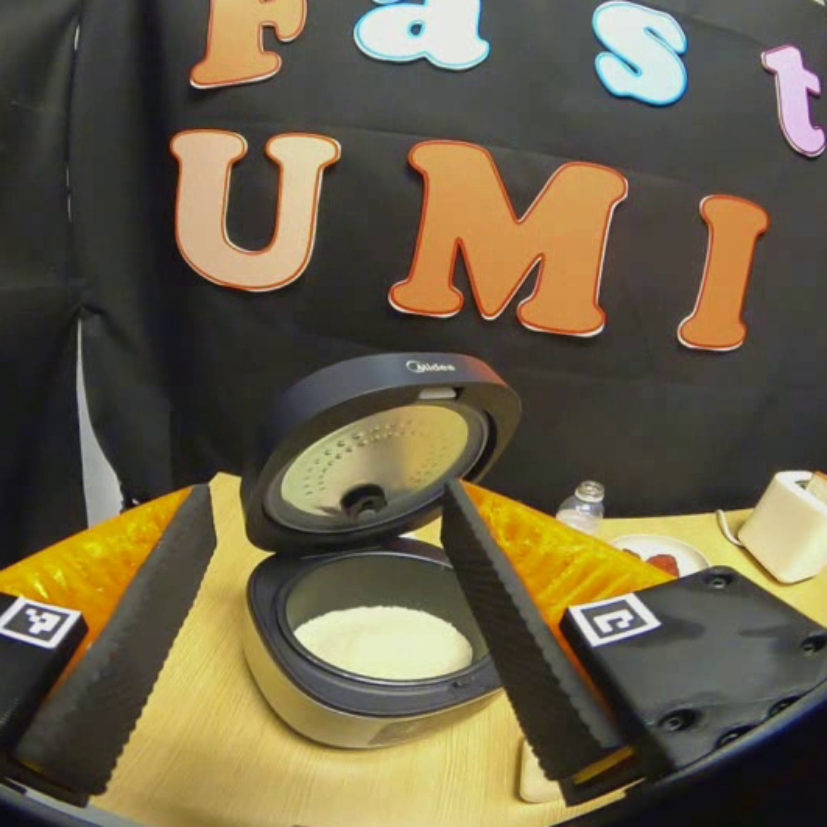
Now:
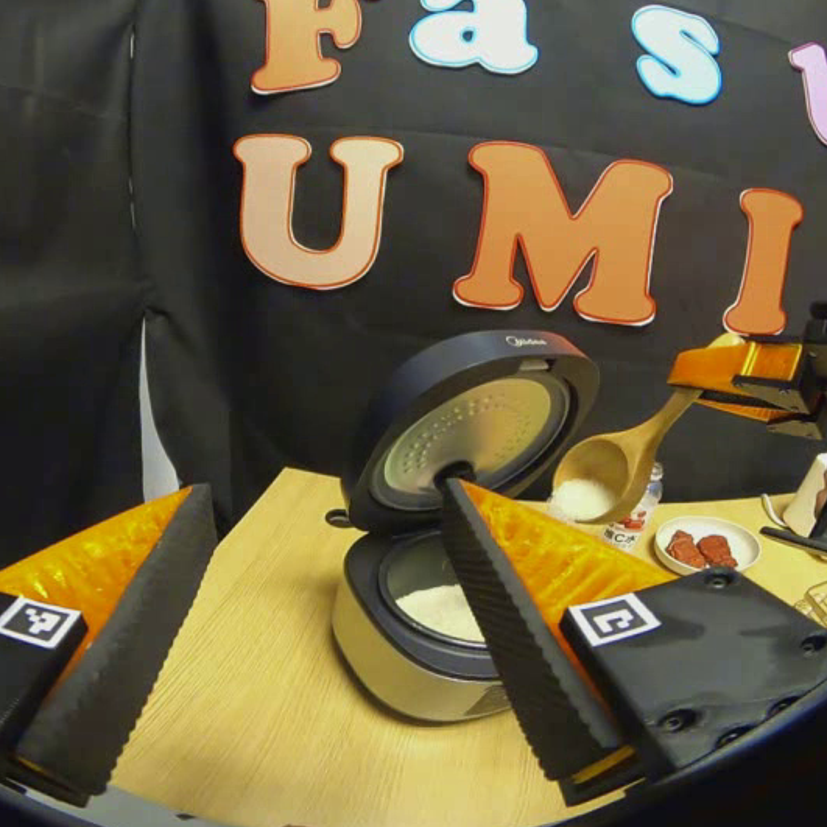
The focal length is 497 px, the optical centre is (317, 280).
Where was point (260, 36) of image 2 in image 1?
[202, 28]
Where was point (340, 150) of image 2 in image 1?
[276, 147]
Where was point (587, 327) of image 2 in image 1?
[531, 338]
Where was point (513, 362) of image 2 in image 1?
[412, 390]
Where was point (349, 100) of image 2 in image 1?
[289, 95]
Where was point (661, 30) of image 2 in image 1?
[624, 27]
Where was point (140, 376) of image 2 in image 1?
[76, 375]
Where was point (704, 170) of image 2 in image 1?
[663, 174]
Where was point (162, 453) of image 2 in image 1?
[101, 455]
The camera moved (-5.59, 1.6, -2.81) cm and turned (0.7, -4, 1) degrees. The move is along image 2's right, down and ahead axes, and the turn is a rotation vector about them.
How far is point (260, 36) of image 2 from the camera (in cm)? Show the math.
Match in image 1: (202, 28)
Lens distortion: too large to triangulate
Depth by eye ≈ 86.9 cm
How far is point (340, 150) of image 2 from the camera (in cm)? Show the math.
Match in image 1: (276, 147)
Lens distortion: too large to triangulate
Depth by eye ≈ 84.2 cm
